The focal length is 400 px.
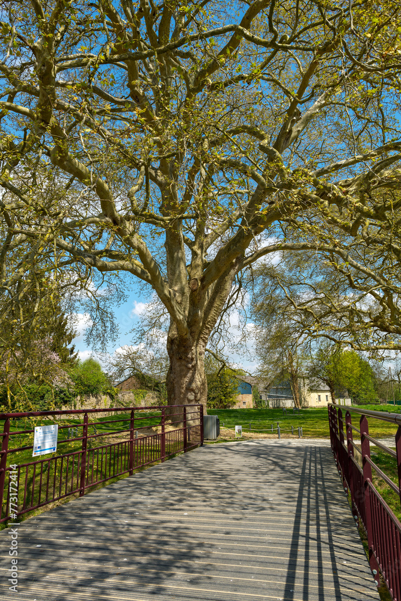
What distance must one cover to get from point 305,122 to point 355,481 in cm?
979

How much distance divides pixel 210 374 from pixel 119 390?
757 cm

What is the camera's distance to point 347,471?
19.2 feet

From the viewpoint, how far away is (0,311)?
26.5ft

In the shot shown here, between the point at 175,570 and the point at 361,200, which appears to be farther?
the point at 361,200

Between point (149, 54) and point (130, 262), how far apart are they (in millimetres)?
4797

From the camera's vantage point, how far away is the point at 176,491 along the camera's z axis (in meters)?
6.33

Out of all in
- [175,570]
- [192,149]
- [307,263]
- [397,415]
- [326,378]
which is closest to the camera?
[397,415]

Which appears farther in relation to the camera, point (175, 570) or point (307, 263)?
point (307, 263)

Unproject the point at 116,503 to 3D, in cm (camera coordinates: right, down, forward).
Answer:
(-117, 284, 564)

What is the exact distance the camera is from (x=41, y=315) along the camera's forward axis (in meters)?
8.34

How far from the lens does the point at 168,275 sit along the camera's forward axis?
1292cm

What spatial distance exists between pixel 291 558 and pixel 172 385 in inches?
381

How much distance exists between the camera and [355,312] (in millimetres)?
13344

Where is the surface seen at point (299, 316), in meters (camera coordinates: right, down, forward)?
(4.60, 0.74, 18.69)

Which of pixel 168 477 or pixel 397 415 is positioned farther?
pixel 168 477

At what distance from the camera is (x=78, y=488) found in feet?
20.0

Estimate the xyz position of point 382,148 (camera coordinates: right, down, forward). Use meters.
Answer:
(4.05, -3.39, 8.96)

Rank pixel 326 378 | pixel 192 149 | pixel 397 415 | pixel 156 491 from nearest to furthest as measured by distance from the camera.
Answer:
pixel 397 415 < pixel 156 491 < pixel 192 149 < pixel 326 378

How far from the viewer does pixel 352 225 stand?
8719mm

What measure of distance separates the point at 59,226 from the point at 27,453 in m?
10.6

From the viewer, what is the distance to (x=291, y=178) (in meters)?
7.55

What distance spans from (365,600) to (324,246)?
7.43m
